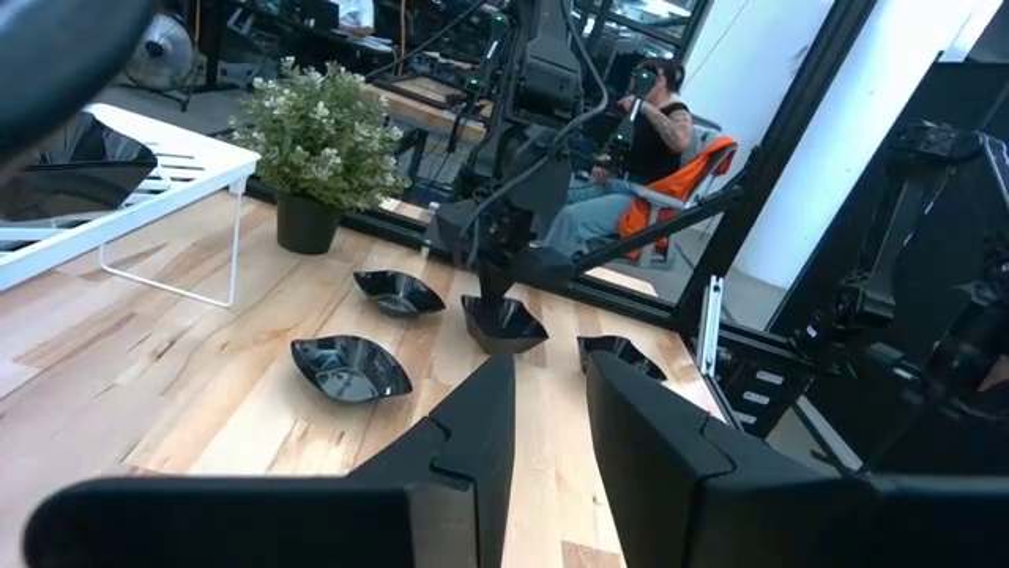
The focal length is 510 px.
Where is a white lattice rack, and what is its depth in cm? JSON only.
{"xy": [205, 166], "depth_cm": 40.5}
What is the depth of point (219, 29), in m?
3.600
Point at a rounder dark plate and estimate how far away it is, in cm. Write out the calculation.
Pixel: (506, 330)
Opposite edges: (467, 325), (541, 325)
Apparent size = 541 - 467 = 74 px
Real size ~ 8.7 cm
Depth = focal length * real size / apparent size = 510 * 8.7 / 74 = 60.0 cm
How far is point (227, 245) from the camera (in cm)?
60.2
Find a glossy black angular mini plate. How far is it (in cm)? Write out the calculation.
Pixel: (344, 363)
Opposite edges: (300, 369), (402, 369)
Apparent size = 402 - 300 = 102 px
Real size ~ 8.6 cm
Depth = focal length * real size / apparent size = 510 * 8.6 / 102 = 43.0 cm
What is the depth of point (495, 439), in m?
0.071
